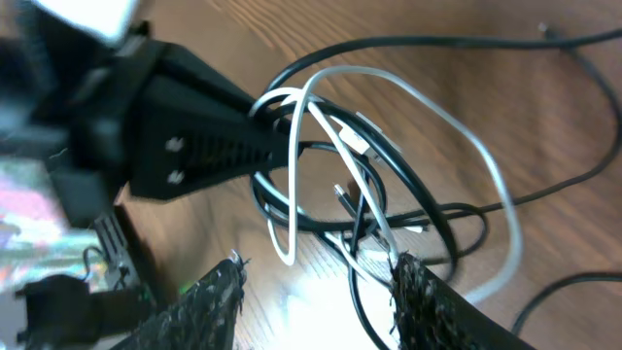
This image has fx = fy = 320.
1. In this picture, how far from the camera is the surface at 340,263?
About 34.2 centimeters from the camera.
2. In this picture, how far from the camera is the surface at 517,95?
About 28.8 centimeters from the camera.
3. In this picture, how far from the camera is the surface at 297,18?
About 44.5 centimeters from the camera.
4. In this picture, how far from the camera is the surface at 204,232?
About 45.5 centimeters from the camera.
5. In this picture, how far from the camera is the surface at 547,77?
About 27.9 centimeters from the camera.
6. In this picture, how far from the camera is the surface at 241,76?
About 48.1 centimeters from the camera.
